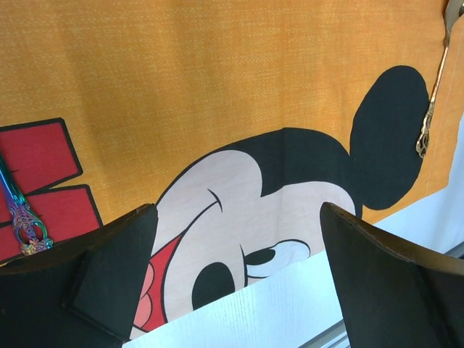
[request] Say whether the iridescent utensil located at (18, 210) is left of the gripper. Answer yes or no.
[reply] Yes.
